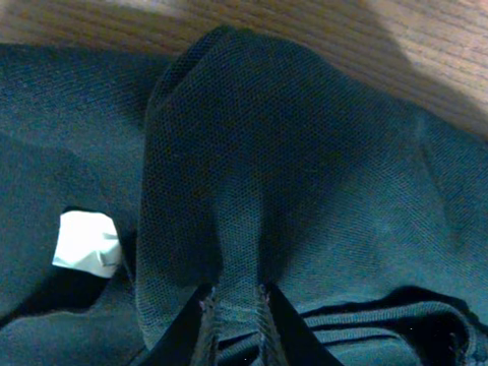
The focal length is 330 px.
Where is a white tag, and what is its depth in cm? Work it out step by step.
Pixel: (85, 244)
Edge pixels: (58, 237), (121, 248)
Apparent size = sqrt((121 - 58)^2 + (248 - 237)^2) = 64 px
True size ≈ 2.7 cm
Distance = focal length * true size / apparent size = 330 * 2.7 / 64 = 13.9 cm
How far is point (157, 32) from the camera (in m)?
0.113
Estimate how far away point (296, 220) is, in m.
0.094
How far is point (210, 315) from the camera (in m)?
0.080
